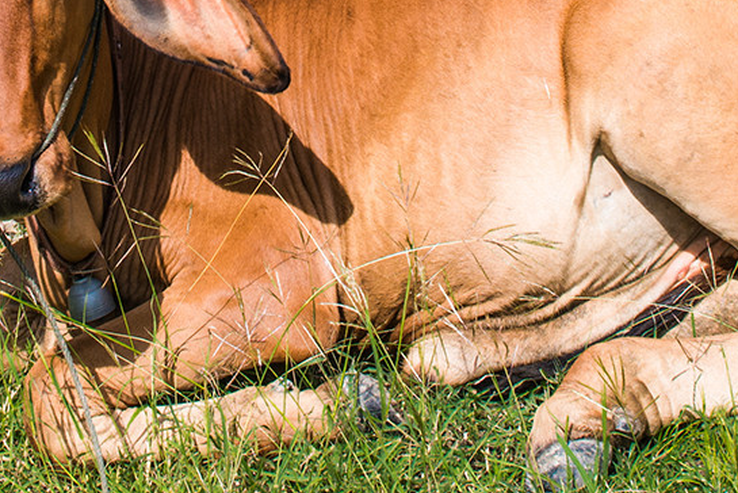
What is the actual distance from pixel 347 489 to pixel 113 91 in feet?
4.05

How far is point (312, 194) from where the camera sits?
307 centimetres

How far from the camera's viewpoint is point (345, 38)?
305cm

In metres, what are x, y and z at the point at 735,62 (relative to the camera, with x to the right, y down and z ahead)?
(0.86, -0.43, 2.71)

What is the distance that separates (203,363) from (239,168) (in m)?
0.52

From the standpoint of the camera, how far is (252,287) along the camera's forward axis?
291 centimetres

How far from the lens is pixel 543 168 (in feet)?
9.43

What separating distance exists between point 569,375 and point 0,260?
5.58ft

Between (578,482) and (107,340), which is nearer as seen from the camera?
(578,482)

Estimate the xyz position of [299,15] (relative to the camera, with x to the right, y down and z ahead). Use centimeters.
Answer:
(-19, -64, 315)

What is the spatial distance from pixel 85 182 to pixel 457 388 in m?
1.09

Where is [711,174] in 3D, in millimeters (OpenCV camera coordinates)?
(807, -173, 2741)

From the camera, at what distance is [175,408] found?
2686 mm

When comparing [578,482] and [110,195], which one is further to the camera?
[110,195]

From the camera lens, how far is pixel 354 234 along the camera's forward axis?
3030 millimetres

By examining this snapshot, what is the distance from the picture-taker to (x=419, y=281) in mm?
2980

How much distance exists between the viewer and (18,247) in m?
3.37

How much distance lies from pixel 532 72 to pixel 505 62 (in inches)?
2.8

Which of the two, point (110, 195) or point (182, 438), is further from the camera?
point (110, 195)

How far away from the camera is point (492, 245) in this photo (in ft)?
9.65

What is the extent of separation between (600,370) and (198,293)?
0.99 m
